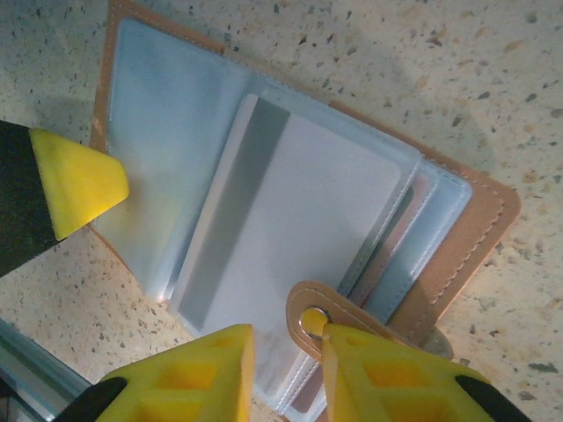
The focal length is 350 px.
Depth to the whitish-grey credit card located at (300, 221), please. approx. 10.4 centimeters
Point (244, 289): more than 5.6 centimeters from the lens or not? Return a boolean. true
For this image, is the camera closer to point (532, 72) or not, when compared with point (68, 180)? Return a boolean. true
Could you estimate how far point (333, 49) is from the camera? approx. 10.4 centimeters
Checking: how far is point (254, 192) from my camera right now? approx. 11.1 centimeters
At what distance from the camera does point (422, 177) appear? approx. 8.7 centimeters
How far is the whitish-grey credit card located at (300, 221) to point (532, 72)? approx. 6.9 centimeters
